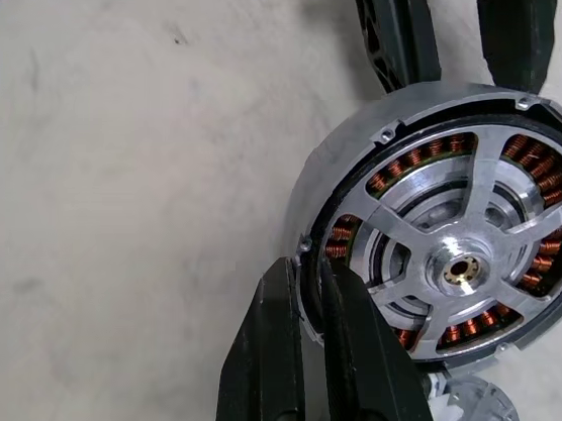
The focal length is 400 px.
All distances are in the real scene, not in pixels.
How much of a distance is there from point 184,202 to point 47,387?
86 mm

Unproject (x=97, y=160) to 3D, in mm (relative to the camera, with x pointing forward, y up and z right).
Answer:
(155, 20, -73)

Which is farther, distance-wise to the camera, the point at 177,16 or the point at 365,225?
the point at 177,16

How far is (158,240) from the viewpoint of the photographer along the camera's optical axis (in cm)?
15.5

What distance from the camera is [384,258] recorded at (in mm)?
103

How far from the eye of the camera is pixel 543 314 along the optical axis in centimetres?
11.8

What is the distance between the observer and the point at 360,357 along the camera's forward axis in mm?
67

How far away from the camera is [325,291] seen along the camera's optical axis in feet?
0.286

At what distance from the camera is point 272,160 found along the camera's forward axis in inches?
6.56

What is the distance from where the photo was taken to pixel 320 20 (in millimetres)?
175

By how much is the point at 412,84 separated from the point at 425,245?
4.8 cm

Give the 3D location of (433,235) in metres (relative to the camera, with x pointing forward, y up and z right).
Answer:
(0.101, -0.006, 0.038)

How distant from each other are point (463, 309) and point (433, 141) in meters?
0.048

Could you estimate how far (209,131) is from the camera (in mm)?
162

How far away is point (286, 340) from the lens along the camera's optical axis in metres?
0.069

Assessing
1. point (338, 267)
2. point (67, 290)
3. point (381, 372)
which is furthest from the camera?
point (67, 290)

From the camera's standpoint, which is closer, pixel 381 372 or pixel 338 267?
pixel 381 372

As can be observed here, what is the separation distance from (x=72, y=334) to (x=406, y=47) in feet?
0.504

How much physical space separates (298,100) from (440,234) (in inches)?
3.73

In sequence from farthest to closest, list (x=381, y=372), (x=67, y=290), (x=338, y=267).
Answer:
(x=67, y=290)
(x=338, y=267)
(x=381, y=372)

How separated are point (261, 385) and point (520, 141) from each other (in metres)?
0.081

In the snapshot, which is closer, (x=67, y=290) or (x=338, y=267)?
(x=338, y=267)

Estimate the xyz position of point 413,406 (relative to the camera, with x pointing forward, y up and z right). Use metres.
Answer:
(0.062, -0.030, 0.020)
